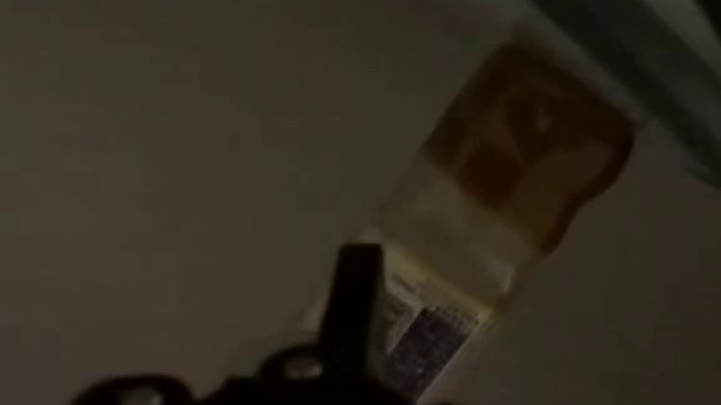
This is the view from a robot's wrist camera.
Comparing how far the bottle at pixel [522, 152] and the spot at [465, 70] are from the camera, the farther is the spot at [465, 70].
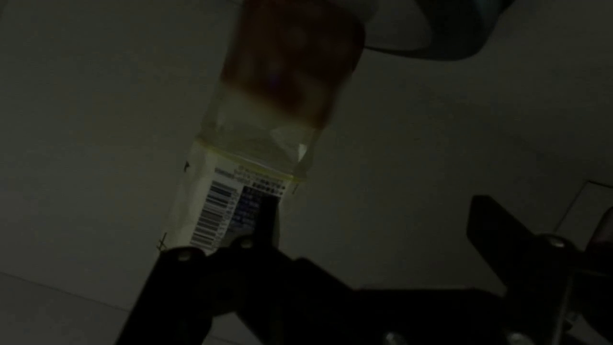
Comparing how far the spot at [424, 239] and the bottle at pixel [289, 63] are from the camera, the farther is the spot at [424, 239].
